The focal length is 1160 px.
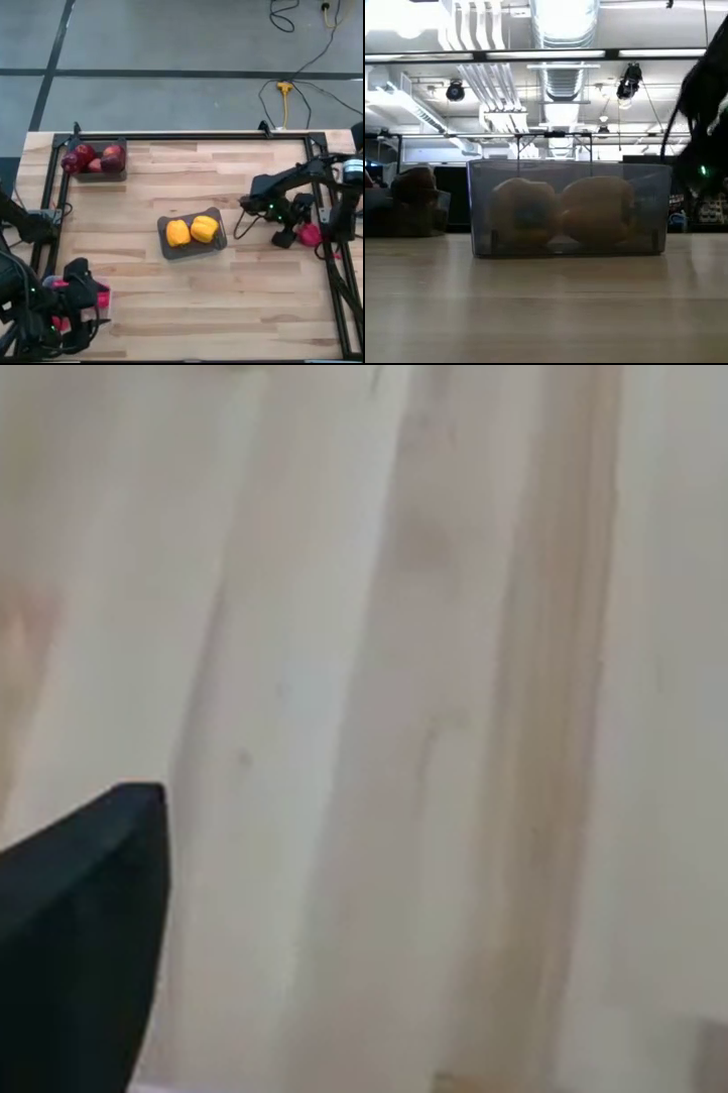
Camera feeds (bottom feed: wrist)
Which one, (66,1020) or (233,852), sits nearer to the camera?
(66,1020)

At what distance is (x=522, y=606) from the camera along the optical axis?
14.60 inches

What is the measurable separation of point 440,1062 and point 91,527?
0.193 meters

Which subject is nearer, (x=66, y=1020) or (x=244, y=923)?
(x=66, y=1020)

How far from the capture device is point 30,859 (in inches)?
3.51

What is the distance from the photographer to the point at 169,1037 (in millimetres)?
328

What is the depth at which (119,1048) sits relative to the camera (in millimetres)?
96

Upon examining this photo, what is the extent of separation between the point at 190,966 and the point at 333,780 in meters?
0.067

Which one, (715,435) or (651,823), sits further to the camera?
(715,435)

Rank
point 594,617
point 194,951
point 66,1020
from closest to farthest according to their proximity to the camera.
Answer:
point 66,1020 < point 194,951 < point 594,617

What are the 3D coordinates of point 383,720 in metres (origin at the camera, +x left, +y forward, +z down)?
(-0.006, 0.357, -0.003)

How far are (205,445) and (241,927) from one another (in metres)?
0.155

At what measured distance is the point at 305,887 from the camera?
0.342m

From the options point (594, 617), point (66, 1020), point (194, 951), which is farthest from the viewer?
point (594, 617)

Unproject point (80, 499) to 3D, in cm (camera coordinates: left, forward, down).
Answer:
(9.0, 36.7, -7.4)

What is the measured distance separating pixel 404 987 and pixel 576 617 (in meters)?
0.129

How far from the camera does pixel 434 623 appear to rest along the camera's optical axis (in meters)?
0.367

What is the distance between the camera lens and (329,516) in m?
0.373

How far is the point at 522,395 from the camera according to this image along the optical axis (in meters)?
0.392

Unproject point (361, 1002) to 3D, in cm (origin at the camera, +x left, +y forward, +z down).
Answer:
(0.0, 33.5, 7.6)

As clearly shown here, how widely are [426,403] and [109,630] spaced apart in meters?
0.132

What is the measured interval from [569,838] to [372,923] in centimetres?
6.5

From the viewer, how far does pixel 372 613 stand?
0.366 meters
